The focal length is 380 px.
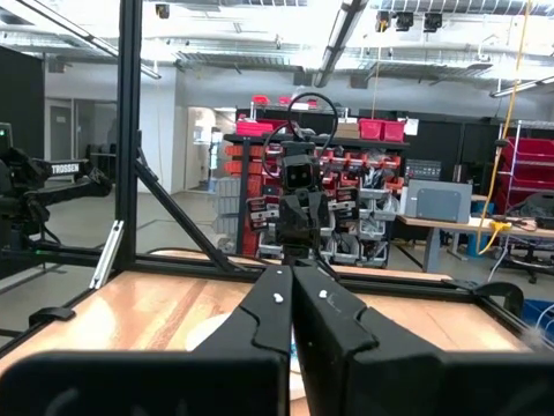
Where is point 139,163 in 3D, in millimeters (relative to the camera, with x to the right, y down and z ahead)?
(-273, -88, 729)

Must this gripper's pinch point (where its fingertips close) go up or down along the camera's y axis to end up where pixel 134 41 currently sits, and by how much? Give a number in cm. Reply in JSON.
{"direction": "up", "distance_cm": 33.6}

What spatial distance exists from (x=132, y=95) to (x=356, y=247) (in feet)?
5.850

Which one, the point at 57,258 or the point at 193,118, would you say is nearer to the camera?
the point at 57,258

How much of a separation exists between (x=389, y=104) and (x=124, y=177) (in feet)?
14.208

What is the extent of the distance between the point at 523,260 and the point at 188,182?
369.4 cm

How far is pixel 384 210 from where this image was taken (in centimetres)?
217.5

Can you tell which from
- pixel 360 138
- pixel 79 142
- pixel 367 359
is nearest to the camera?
pixel 367 359

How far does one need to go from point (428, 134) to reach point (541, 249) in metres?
1.460

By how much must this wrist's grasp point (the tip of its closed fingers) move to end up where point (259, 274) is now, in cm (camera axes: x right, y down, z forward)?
(-4.1, 11.3, 64.3)

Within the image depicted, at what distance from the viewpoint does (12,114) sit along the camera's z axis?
2.481m

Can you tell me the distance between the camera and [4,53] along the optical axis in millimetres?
2404

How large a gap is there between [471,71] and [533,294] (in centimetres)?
266.5

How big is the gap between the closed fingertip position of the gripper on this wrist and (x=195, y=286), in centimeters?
62.5

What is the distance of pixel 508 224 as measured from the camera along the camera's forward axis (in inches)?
83.32

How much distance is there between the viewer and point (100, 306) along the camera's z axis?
574mm

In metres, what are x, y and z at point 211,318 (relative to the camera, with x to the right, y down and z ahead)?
(-0.096, 0.161, 0.543)

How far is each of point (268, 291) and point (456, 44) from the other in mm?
4812

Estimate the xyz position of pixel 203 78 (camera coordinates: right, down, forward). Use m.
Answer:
(-0.943, -1.659, 4.775)

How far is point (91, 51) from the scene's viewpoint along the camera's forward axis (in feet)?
14.724

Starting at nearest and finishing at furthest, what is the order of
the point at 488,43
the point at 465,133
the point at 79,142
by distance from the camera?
the point at 465,133 → the point at 488,43 → the point at 79,142

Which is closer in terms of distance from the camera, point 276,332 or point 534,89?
point 276,332

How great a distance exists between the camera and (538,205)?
285.9 cm

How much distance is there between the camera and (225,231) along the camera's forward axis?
2.772m

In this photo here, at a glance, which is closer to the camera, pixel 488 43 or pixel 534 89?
pixel 488 43

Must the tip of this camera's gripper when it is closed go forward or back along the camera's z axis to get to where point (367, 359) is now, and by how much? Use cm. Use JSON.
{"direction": "back", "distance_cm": 5.3}

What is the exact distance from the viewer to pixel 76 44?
4450 mm
